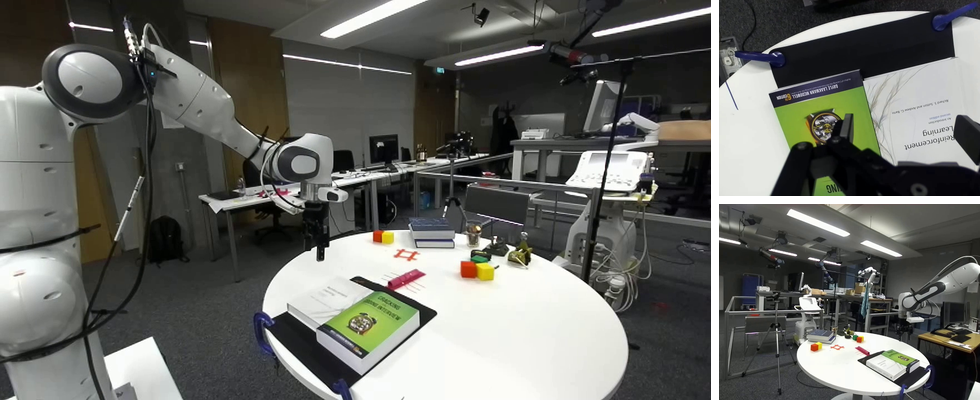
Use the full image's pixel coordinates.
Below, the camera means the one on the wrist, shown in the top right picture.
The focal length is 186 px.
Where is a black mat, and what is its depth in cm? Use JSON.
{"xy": [864, 51], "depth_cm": 37.6}
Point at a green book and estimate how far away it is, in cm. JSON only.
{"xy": [823, 104], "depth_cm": 35.1}
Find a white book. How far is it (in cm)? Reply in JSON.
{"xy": [913, 107], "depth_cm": 35.8}
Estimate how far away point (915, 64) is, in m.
0.378
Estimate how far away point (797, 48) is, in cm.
37.7
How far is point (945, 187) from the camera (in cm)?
7.5
